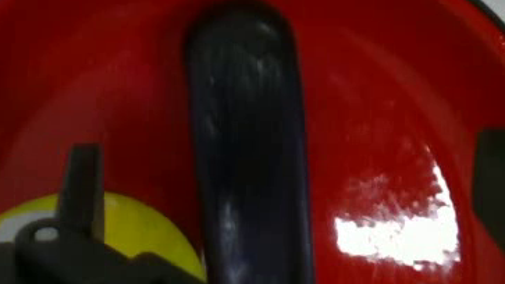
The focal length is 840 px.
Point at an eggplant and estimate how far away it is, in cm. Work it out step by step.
Pixel: (249, 137)
Opposite edges: (194, 154), (306, 144)
Size in pixels = √((306 − 194)² + (154 − 144)²) = 112 px
True size ≈ 3.5 cm
Depth = focal length × true size / size in pixels = 840 × 3.5 / 112 = 26.2 cm
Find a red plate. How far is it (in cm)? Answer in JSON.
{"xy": [36, 50], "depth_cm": 29.4}
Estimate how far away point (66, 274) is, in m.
0.123
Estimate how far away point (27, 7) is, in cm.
28.0
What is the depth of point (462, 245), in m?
0.292
